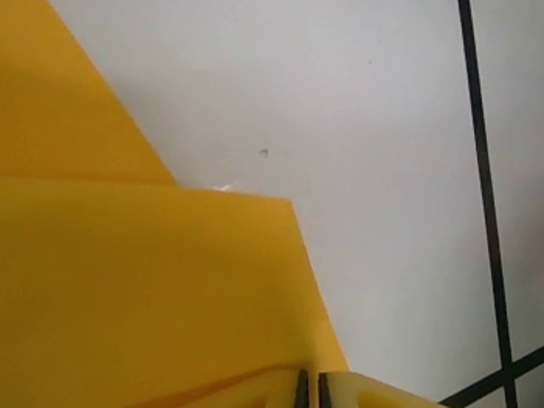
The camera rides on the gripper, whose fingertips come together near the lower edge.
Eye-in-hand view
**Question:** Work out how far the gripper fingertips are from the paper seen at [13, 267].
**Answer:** Distance is 49 mm.

